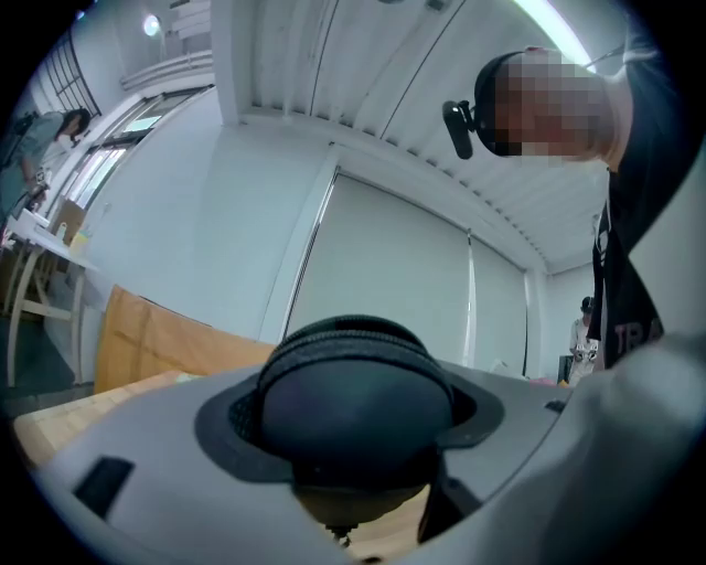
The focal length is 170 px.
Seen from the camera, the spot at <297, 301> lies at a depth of 102.5 centimeters.
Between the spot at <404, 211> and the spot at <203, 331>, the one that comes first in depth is the spot at <203, 331>.
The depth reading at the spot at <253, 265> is 83.3 centimeters.
